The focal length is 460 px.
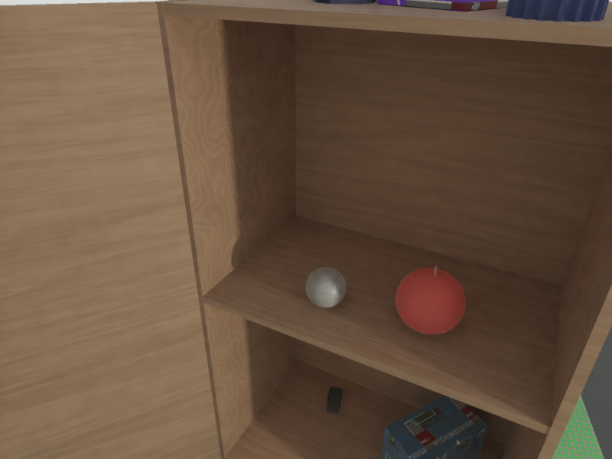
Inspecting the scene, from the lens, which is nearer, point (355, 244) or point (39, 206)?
point (39, 206)

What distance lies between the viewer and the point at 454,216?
0.553m

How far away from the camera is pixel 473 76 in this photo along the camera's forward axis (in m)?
0.474

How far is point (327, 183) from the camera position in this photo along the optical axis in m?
0.618

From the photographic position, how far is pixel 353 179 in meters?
0.595

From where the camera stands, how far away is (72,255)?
424mm

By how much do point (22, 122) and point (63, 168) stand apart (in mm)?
46

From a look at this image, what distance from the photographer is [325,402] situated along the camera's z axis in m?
0.735

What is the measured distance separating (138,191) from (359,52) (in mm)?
287

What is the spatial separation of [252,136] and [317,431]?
45.0cm

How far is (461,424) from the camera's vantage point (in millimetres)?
611

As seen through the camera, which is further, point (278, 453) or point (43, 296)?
point (278, 453)

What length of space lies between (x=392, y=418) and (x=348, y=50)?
21.16 inches

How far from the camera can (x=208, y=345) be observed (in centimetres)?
54.3

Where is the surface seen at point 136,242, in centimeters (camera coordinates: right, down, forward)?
(-16.5, 1.3, 44.6)

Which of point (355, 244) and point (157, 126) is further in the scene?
point (355, 244)

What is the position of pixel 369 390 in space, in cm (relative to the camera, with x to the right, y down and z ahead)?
(10.5, 26.6, 75.7)
